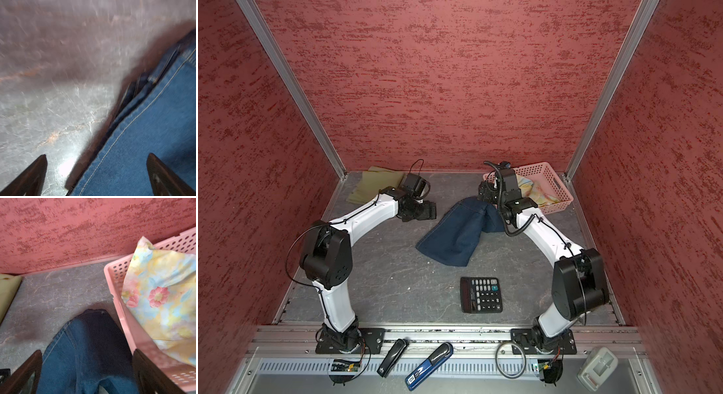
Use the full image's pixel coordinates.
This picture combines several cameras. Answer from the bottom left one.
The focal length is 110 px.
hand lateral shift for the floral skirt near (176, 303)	19 cm right
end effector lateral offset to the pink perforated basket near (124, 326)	7 cm right
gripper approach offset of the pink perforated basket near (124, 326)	10 cm
